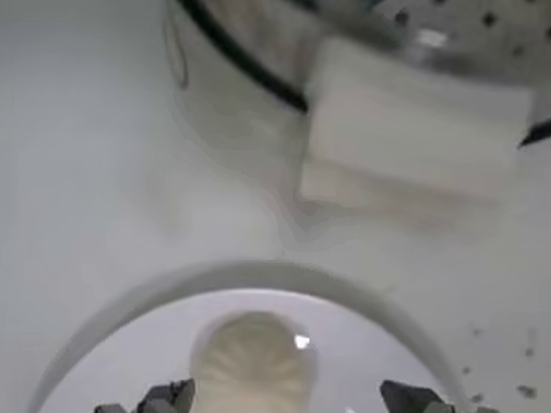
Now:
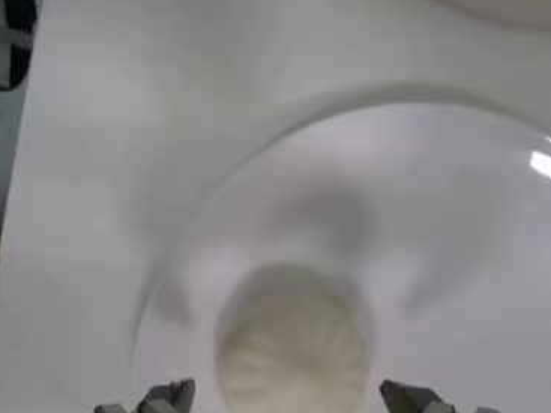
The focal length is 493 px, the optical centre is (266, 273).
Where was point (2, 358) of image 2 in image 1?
out of view
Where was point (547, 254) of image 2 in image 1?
[363, 402]
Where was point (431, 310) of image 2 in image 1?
out of view
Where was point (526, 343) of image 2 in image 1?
out of view
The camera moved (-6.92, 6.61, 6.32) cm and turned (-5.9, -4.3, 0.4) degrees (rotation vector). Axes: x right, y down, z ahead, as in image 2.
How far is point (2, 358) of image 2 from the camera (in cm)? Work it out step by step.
Match in image 1: out of view, so can't triangulate
Estimated depth ≈ 27.8 cm
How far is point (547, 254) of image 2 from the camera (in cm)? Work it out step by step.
Match in image 1: (363, 402)
Lens distortion: small
Corrected for the turn = (363, 402) rotated by (5.9, 4.3, -0.4) degrees = (400, 350)
Disparity in x = 400 - 547 = -147 px
Pixels from centre = 400 - 266 = 134 px
Depth = (focal length · move right - pixels from centre · move ahead) / disparity = (493 · (-6.92) - 134 · 6.32) / (-147) = (-3411.56 - 846.88) / (-147) = -4258.44 / (-147) = 29.0 cm
